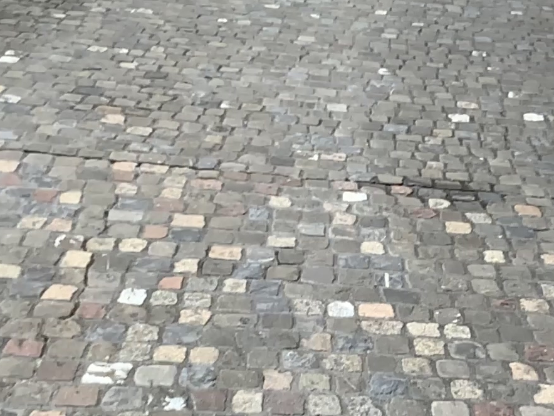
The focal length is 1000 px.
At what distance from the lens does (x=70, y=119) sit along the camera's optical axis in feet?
13.3

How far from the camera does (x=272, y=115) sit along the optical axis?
13.8ft

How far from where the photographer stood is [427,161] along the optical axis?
12.7ft

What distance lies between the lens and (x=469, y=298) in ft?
9.58

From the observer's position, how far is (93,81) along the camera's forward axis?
14.9ft

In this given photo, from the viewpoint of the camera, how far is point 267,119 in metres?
4.16

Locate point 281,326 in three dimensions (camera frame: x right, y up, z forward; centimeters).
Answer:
(1, -33, 274)

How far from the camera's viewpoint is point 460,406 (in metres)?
2.42

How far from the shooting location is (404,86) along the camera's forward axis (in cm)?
465

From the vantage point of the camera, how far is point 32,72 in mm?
4635
